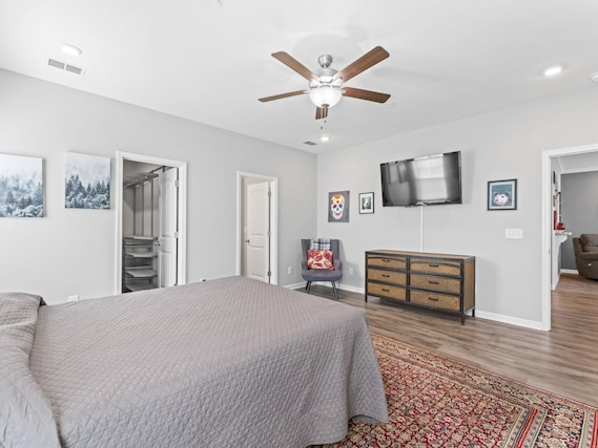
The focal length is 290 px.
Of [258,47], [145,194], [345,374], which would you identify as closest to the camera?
[345,374]

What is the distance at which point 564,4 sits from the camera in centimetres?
183

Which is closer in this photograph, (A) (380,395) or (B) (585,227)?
(A) (380,395)

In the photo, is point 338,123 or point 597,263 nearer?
point 338,123

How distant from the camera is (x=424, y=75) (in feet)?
8.88

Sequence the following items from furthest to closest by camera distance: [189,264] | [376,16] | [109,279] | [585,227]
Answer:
[585,227]
[189,264]
[109,279]
[376,16]

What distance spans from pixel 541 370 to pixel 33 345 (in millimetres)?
3420

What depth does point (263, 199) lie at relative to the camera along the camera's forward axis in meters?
5.29

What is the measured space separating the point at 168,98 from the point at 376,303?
3.91m

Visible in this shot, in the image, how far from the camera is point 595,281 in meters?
5.81

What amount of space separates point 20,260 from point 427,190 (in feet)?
15.5

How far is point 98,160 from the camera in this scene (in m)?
3.21

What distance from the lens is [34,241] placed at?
2.87m

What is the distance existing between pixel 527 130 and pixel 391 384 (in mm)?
3295

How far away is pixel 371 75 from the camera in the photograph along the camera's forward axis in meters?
2.68

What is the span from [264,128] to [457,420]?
12.8 ft

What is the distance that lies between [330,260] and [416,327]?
6.49 feet

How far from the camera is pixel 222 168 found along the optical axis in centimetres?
431

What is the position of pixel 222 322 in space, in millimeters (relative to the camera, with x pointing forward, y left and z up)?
(1576, 418, -540)

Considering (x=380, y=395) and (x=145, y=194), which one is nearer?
(x=380, y=395)

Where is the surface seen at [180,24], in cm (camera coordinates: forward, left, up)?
(208, 85, 144)

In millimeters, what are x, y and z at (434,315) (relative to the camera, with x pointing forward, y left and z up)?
(3779, -1809, -1218)

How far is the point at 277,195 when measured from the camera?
5056mm
